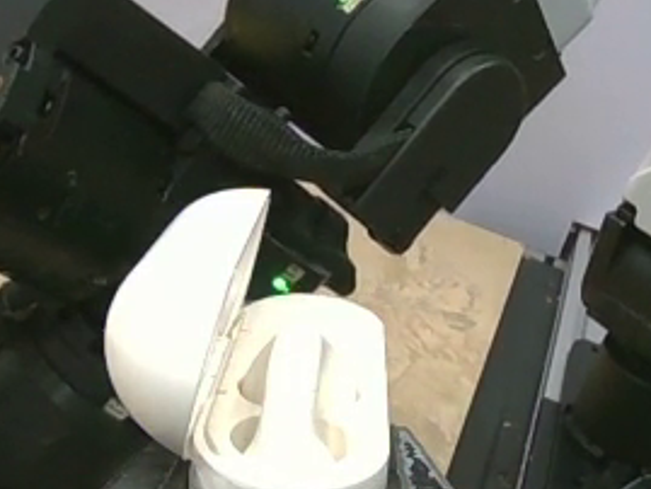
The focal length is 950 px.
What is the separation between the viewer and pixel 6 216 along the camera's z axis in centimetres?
19.4

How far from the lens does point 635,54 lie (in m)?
0.712

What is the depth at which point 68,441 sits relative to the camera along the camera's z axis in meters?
0.245

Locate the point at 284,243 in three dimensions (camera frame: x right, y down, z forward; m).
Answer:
(-0.010, 0.000, 0.239)

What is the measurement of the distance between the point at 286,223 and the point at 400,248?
0.030 meters

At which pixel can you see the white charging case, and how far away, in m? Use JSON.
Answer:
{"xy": [281, 451], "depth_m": 0.109}

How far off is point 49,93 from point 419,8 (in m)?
0.088

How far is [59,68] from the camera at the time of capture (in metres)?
0.190

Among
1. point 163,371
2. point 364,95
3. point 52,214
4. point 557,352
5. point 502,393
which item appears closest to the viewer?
point 163,371

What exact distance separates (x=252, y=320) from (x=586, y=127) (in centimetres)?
65.8

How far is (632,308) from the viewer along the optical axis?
453 mm

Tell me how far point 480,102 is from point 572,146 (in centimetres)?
55.1

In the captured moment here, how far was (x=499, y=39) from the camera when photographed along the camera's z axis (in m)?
0.242

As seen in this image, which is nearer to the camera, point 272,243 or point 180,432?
point 180,432

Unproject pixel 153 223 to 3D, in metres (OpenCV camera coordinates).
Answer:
(-0.039, -0.005, 0.216)

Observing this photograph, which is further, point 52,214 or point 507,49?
point 507,49

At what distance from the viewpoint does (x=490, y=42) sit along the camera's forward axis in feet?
0.789

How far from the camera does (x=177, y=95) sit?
21.2cm
